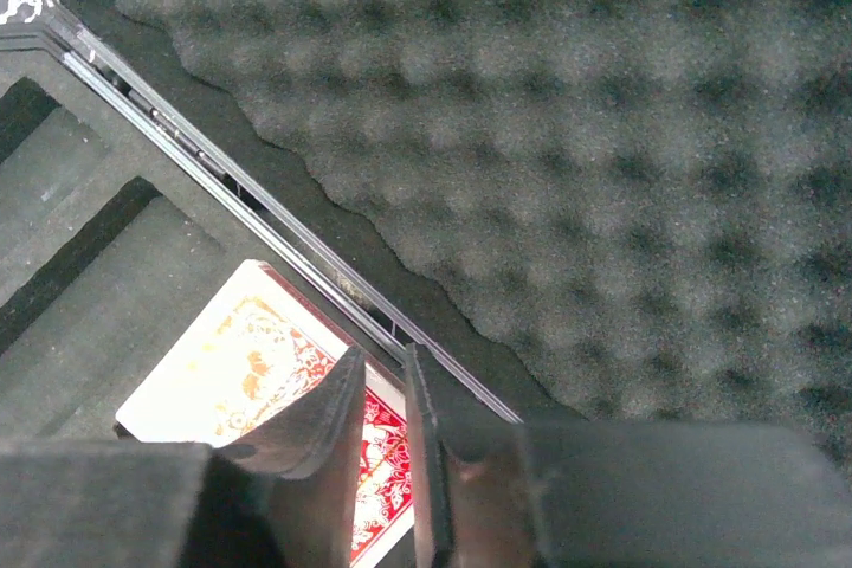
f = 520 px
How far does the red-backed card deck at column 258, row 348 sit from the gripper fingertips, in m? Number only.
0.037
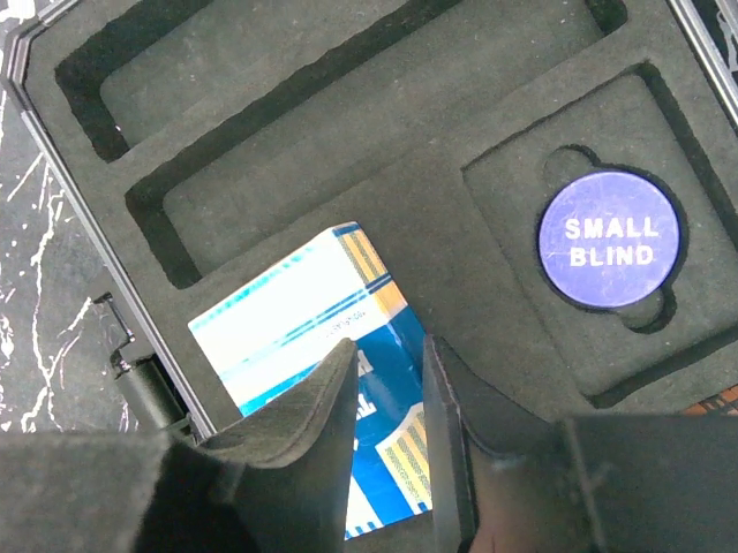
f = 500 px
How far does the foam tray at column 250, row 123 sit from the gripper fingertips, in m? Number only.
0.096
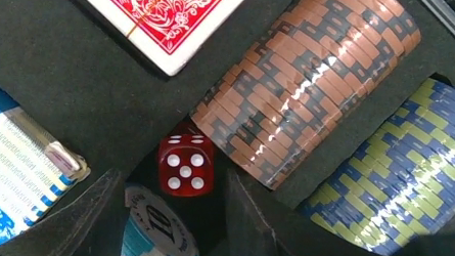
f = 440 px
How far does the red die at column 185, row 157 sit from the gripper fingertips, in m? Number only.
0.010
